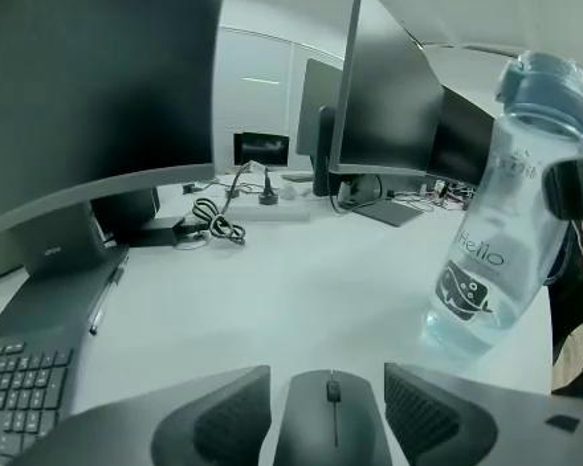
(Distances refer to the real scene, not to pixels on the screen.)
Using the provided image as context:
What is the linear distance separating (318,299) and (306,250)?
0.368 feet

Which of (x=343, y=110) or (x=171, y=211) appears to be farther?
(x=171, y=211)

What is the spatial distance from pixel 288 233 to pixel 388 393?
0.31m

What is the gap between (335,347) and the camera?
0.482 ft

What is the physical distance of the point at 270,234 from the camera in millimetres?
360

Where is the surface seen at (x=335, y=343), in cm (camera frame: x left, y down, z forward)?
(-3.6, 9.5, 15.1)

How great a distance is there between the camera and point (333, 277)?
9.63 inches

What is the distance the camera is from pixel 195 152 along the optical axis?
0.18 meters

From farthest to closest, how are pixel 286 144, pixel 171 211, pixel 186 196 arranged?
pixel 286 144
pixel 186 196
pixel 171 211

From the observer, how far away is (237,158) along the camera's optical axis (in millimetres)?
2419

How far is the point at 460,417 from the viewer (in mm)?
25

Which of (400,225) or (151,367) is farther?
(400,225)

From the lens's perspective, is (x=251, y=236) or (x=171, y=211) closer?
(x=251, y=236)

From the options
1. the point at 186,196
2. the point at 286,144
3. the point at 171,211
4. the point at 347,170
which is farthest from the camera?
the point at 286,144

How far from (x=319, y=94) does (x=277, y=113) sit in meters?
2.31

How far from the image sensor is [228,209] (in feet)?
1.35

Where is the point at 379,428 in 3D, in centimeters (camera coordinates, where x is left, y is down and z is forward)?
(-4.7, 11.1, 7.3)

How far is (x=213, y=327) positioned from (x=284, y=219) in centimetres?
28.6

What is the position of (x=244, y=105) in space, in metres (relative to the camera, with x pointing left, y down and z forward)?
(0.607, -1.588, 2.363)

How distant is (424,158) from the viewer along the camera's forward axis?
589 millimetres

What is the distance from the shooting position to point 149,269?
25.3 centimetres

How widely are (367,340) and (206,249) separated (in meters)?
0.26

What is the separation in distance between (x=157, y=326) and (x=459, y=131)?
104.7cm
